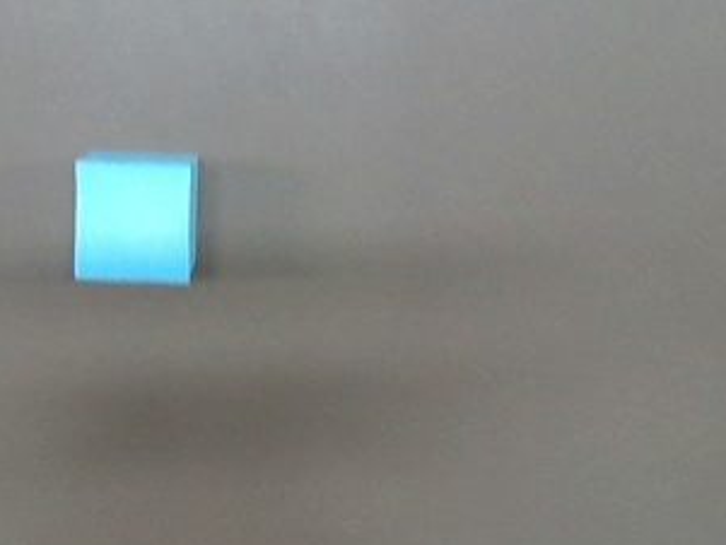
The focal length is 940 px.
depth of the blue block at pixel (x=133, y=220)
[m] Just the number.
0.458
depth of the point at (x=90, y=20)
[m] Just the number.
0.484
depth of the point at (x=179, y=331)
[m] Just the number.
0.529
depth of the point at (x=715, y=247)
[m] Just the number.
0.559
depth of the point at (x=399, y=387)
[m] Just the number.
0.553
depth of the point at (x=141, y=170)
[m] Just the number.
0.453
